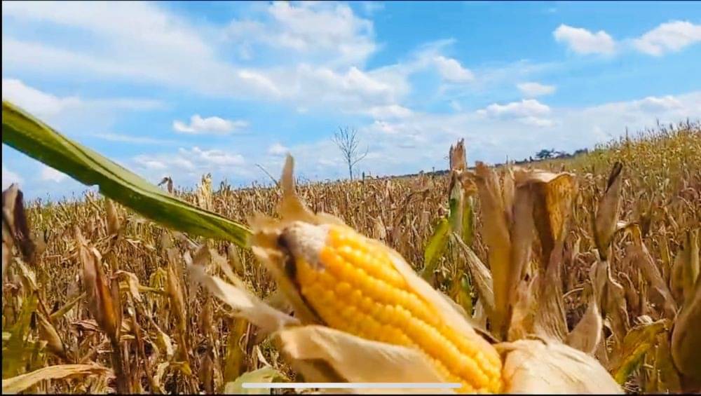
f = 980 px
- Estimate depth: the brown leaf at (496, 242). A rough figure will do.
- Relative to the camera, the brown leaf at (496, 242) sits at a depth of 1.2 metres.
- Let me check the distance from the brown leaf at (496, 242) to the green corn leaf at (636, 348). A rough figure will do.
- Measured in 3D, the distance from the brown leaf at (496, 242) to the green corn leaf at (636, 348) is 0.4 metres.
